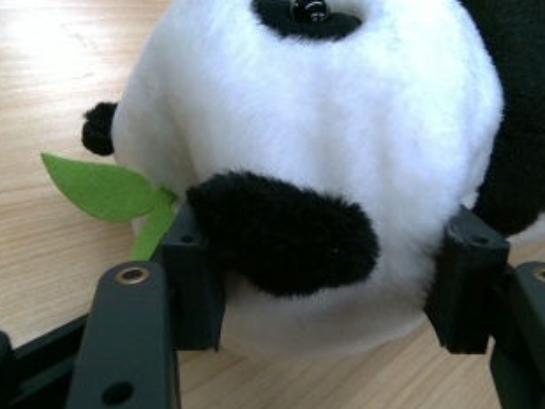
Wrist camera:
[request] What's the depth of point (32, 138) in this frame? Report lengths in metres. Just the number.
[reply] 0.178
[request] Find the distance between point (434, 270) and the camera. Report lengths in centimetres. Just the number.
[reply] 8.6
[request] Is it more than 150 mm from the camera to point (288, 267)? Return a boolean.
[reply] false
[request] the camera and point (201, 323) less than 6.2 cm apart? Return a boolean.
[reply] false
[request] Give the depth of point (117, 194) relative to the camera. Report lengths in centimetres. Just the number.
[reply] 12.7
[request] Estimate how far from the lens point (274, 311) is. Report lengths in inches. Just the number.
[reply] 3.6
